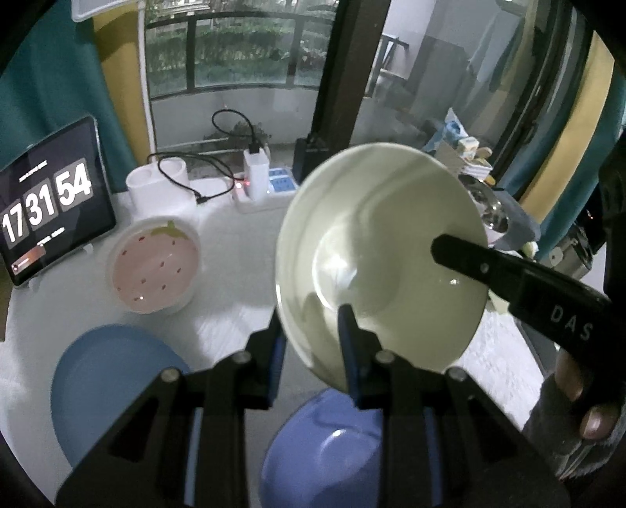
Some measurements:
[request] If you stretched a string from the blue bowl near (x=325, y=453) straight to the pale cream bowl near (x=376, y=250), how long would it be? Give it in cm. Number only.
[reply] 19.3
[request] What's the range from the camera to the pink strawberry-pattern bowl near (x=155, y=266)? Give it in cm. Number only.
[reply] 24.9
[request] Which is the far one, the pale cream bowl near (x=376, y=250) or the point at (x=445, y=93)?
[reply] point at (x=445, y=93)
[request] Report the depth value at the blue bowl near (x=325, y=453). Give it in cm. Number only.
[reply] 16.5
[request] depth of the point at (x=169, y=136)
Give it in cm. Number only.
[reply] 37.8
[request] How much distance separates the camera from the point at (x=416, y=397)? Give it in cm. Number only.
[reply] 5.5
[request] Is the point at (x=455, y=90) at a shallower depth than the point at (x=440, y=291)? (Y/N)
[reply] N.
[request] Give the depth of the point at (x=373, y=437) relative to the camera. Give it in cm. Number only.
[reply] 17.8
